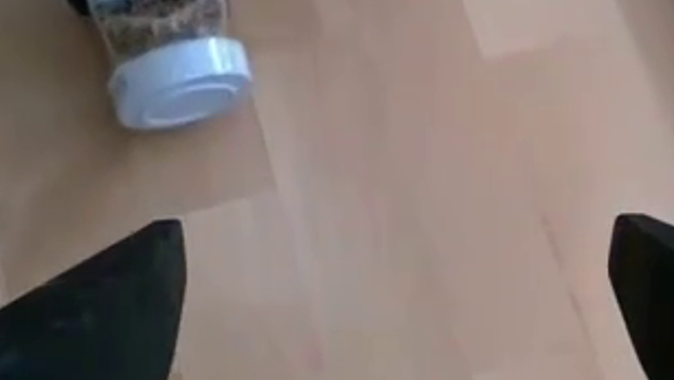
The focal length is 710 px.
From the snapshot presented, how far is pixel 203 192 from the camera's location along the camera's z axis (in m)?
0.252

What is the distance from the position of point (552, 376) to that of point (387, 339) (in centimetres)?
6.2

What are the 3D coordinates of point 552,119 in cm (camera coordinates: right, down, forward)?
(8.5, -2.8, 28.3)

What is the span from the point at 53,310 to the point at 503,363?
0.210 metres

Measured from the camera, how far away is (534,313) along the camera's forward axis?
0.871 feet

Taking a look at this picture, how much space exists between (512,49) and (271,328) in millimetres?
144

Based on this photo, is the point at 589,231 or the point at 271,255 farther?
the point at 589,231

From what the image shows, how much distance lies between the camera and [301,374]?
0.807ft

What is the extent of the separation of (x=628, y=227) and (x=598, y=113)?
196 mm

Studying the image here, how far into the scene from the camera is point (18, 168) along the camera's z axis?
24.2cm

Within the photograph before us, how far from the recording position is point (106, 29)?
0.220 m

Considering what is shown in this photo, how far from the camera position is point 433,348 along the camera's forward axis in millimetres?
256

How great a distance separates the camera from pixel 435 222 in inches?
10.46

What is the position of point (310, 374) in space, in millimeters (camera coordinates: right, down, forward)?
(-9, 61, 246)

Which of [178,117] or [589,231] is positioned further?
[589,231]

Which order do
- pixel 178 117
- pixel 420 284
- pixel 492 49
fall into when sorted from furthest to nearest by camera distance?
1. pixel 492 49
2. pixel 420 284
3. pixel 178 117

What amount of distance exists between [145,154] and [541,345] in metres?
0.156

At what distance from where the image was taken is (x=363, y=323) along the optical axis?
0.831ft

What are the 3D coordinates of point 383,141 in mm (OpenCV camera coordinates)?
(17, -18, 268)

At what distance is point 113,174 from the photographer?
24.7cm

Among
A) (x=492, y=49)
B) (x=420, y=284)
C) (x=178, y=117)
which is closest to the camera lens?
(x=178, y=117)

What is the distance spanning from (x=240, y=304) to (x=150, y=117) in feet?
0.229
